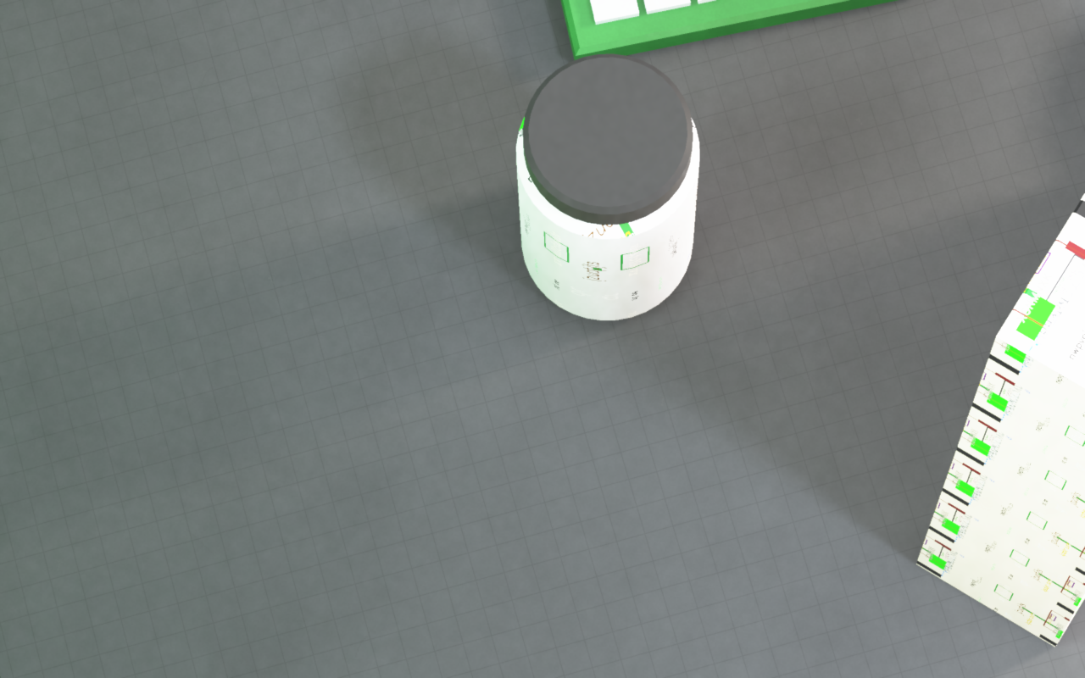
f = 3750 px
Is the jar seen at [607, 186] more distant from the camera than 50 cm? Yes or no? yes
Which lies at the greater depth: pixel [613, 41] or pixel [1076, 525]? pixel [613, 41]
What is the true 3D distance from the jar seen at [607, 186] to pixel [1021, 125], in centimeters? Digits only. 20
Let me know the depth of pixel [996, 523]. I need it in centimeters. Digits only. 121
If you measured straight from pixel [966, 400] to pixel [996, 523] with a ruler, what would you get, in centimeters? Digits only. 12
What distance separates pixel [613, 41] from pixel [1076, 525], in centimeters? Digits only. 29
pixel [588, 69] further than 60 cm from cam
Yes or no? yes
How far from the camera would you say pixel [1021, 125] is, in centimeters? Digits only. 136
